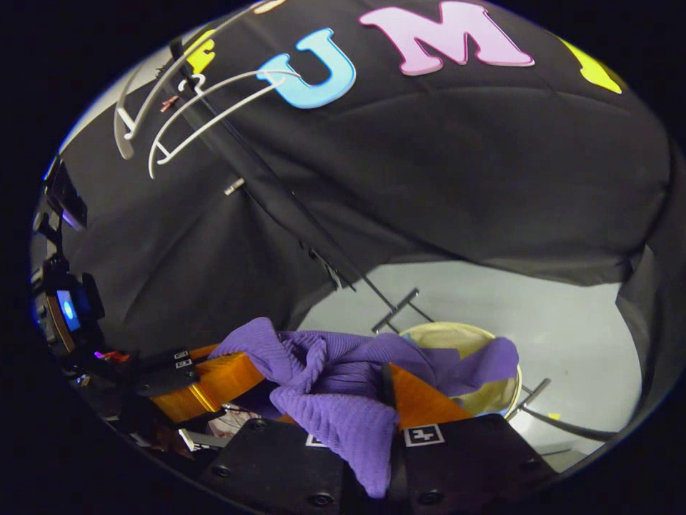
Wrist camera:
Question: Which of the two, the spot at <538, 219> or the spot at <250, 166>, is further from the camera?
Answer: the spot at <250, 166>

Question: What margin of depth does the spot at <529, 254> have over the spot at <386, 104>, in cm?
Answer: around 22.9 cm

Question: Is the gap between the camera and the spot at <376, 269> smaller than 60 cm?
Answer: no

Question: Please tell me the depth of the spot at <331, 265> as seen from the camera. Give it in cm.
Answer: around 126.6 cm

Question: Distance, the spot at <316, 114> to the spot at <331, 265>, in cm?
Answer: around 87.0 cm

Question: Depth of the spot at <316, 114> from the viewer, in cm?
Answer: around 62.4 cm

Question: Report the point-to-point distance between the spot at <250, 166> and the spot at <538, 219>. Give it in cm.
Answer: around 116.0 cm

